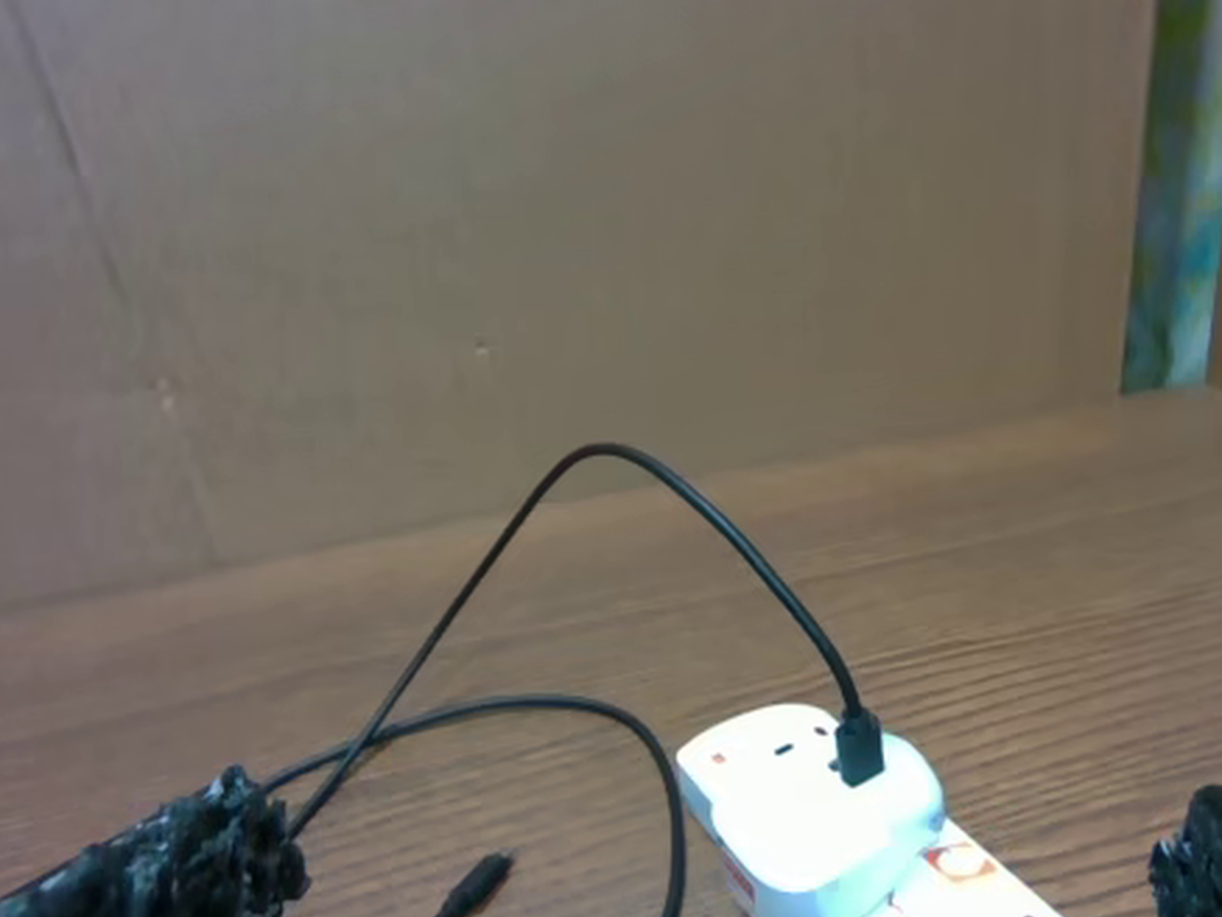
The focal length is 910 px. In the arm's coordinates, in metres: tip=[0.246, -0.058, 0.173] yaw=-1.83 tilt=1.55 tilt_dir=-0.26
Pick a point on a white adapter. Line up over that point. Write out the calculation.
White adapter: pixel (820, 840)
Spot straight below the gripper: below the picture
Error right in the picture ≈ 0.010 m
Error up in the picture ≈ 0.124 m
Picture right, in the arm's axes = (cos(yaw), sin(yaw)) = (cos(-1.83), sin(-1.83)) = (-0.256, -0.967)
Picture up, in the arm's axes = (-sin(yaw), cos(yaw)) = (0.967, -0.256)
Move = error right × picture right + error up × picture up = 0.010 × (-0.256, -0.967) + 0.124 × (0.967, -0.256) = (0.117, -0.041) m
Target = tip + move = (0.246, -0.058) + (0.117, -0.041) = (0.363, -0.099) m
Distance to move = √(0.117² + (-0.041)²) = 0.124 m
Lined up before the move (within 0.02 m)? 0.124 ≥ 0.02, so no
